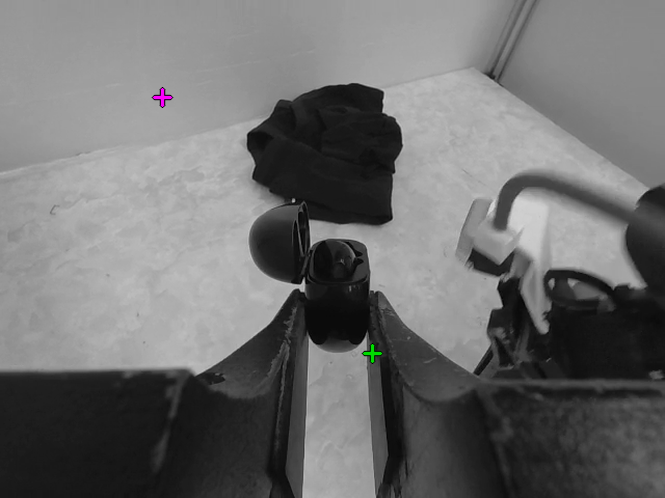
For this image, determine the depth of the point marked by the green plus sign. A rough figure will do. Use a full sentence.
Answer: The distance from the camera to the point marked by the green plus sign is 13 centimeters.
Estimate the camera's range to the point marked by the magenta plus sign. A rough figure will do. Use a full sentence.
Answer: The camera sees the point marked by the magenta plus sign at a depth of 53 centimeters.
